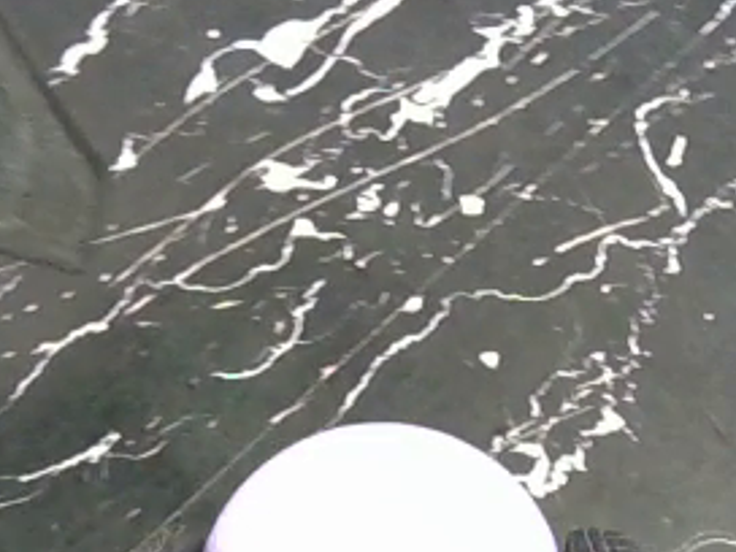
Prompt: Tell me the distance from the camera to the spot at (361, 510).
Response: 5.1 inches

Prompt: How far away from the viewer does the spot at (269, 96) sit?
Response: 13.2 inches

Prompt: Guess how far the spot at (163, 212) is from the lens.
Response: 12.5 inches

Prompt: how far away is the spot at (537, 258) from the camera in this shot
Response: 12.0 inches

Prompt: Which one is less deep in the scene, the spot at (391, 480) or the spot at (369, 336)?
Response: the spot at (391, 480)

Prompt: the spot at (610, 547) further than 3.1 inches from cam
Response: yes

